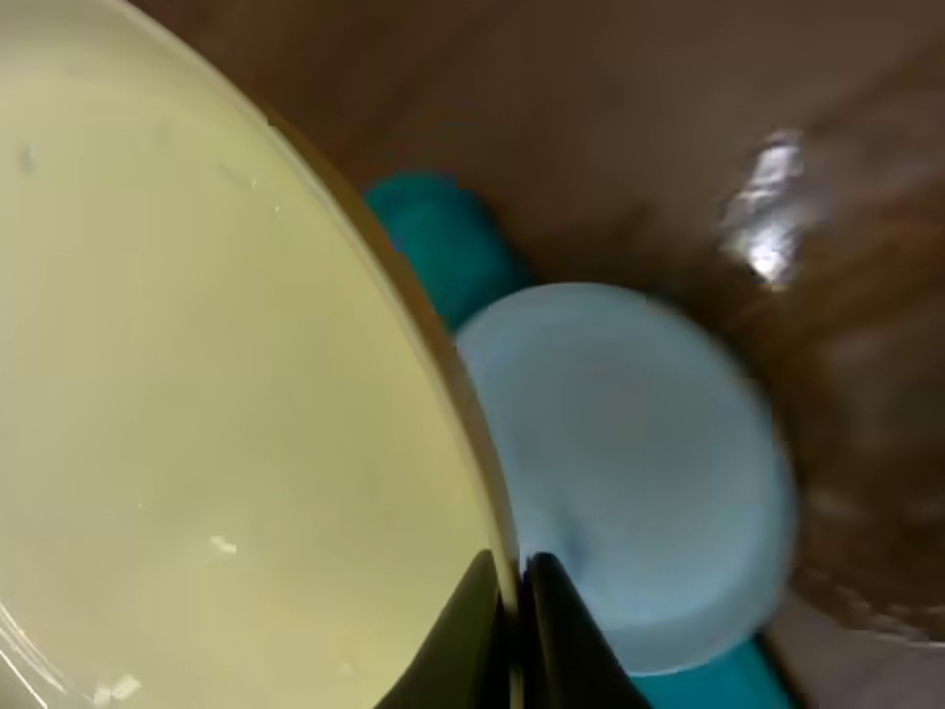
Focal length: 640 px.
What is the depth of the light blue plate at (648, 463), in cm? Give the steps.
True size ≈ 19.2 cm
Opposite edges: (587, 285), (701, 664)
Apparent size = sqrt((701 - 587)^2 + (664 - 285)^2) = 396 px
Distance from the camera = focal length * true size / apparent size = 640 * 19.2 / 396 = 31.0 cm
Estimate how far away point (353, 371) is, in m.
0.094
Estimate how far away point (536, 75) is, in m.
0.325
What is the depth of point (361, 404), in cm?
9.5
